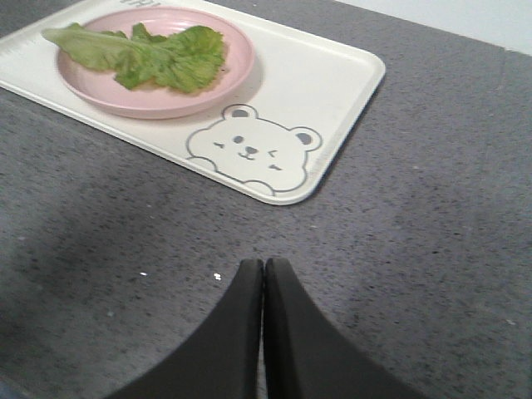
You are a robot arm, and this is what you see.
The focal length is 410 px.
### What would the coordinates of the bear drawing be in the camera's reference frame (x right, y down, z forward), in millimeters?
(-15, -33, 380)

### Determine the vector, in millimeters, from the camera's origin to the lettuce leaf, with components along x right, y down, z forward.
(-85, -132, 435)

